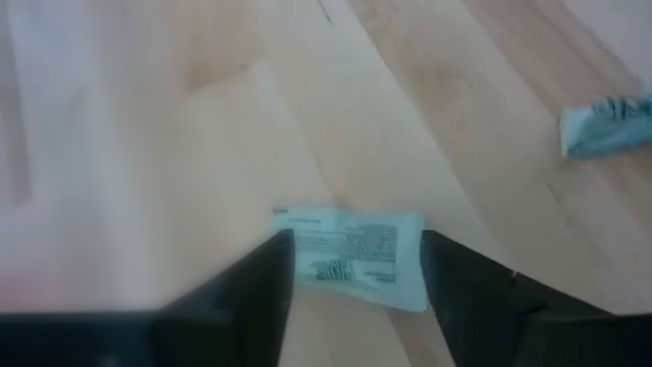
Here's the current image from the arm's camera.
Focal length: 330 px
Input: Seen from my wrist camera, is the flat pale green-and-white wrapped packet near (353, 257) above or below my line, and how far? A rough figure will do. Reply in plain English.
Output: Jog 6mm down.
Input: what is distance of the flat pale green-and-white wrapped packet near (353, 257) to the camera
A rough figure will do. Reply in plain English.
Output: Its depth is about 112mm.
